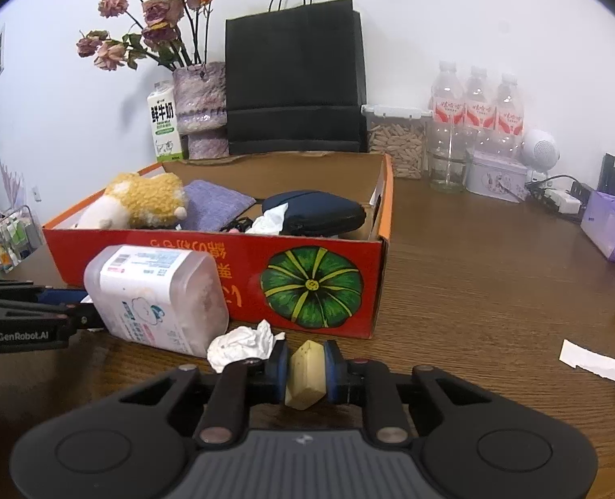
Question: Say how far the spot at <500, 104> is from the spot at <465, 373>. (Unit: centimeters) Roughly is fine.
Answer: 52 cm

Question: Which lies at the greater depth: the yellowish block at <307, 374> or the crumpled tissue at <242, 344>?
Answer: the crumpled tissue

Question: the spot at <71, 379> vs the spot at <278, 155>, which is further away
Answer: the spot at <278, 155>

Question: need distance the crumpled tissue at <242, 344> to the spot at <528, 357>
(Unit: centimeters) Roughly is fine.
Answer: 19 cm

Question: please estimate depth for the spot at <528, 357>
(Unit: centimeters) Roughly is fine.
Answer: 15 cm

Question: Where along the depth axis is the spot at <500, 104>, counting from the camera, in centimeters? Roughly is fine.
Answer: 43 cm

